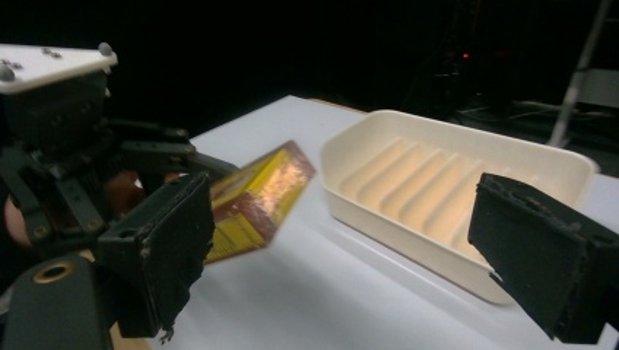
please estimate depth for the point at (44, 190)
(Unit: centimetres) 17.8 centimetres.
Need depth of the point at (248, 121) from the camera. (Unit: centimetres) 67.4 centimetres.
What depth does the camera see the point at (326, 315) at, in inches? 11.3 inches.
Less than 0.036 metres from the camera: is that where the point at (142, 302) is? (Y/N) N.
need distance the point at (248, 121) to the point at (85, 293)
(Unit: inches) 25.3 inches.
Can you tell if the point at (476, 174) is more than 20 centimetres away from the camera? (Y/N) Y.
